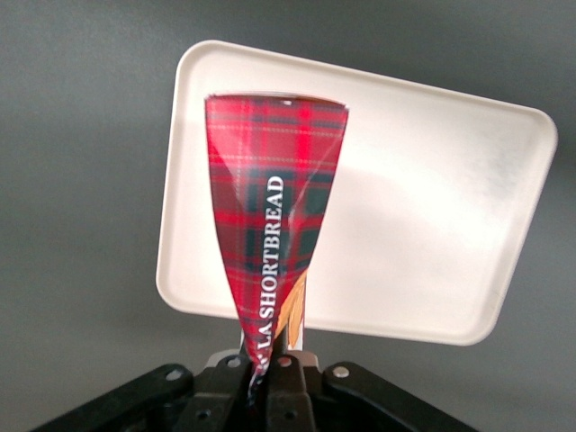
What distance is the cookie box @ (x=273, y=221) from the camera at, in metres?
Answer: 0.103 metres
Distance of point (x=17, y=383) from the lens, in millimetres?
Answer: 382 millimetres
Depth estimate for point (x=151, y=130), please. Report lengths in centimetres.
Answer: 33.0 centimetres
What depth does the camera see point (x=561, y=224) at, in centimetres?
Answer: 38.2 centimetres
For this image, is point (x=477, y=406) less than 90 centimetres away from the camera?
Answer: yes
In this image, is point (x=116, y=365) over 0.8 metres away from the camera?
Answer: no
